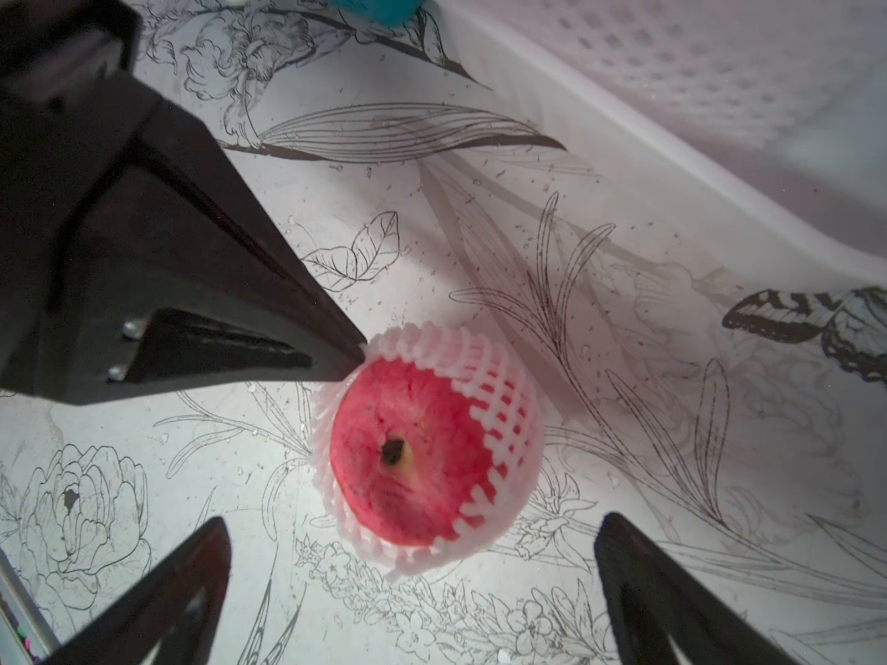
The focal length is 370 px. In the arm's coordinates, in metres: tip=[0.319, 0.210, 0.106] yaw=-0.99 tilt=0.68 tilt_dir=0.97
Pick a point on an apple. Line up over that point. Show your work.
Apple: pixel (407, 460)
Where the gripper would land: (433, 515)
Offset right in the picture ~ -0.009 m
Offset up in the picture ~ 0.014 m
Picture right, in the arm's axes = (cos(yaw), sin(yaw)) = (cos(-0.99), sin(-0.99)) = (0.549, -0.836)
Picture up, in the arm's axes = (-sin(yaw), cos(yaw)) = (0.836, 0.549)
Move = offset right * picture right + offset up * picture up = -0.009 * (0.549, -0.836) + 0.014 * (0.836, 0.549) = (0.007, 0.015) m
Goal = tip + move = (0.319, 0.210) + (0.007, 0.015) = (0.326, 0.225) m
Length of the move = sqrt(0.007**2 + 0.015**2) = 0.017 m
Lined up before moving (within 0.02 m)? 0.017 < 0.02, so yes
